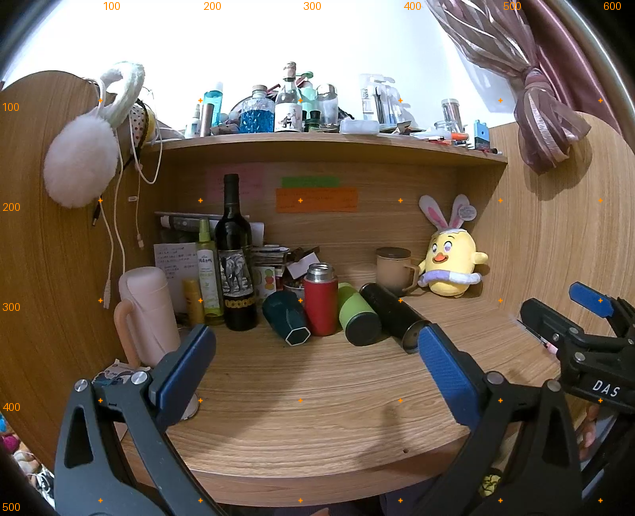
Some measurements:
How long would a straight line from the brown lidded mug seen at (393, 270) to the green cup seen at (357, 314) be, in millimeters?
230mm

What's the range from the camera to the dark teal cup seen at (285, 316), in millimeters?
403mm

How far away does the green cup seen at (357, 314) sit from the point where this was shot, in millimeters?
387mm

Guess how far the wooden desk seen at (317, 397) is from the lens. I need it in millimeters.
281mm

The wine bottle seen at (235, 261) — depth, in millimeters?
411mm

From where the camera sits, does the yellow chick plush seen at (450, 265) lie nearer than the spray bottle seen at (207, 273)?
no

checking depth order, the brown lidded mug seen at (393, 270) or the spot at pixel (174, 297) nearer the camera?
the spot at pixel (174, 297)

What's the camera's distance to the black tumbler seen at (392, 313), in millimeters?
402mm

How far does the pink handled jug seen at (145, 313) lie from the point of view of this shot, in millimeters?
272mm

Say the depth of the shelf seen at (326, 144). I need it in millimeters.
395mm

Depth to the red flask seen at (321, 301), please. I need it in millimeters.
415mm

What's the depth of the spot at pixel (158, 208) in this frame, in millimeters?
437mm

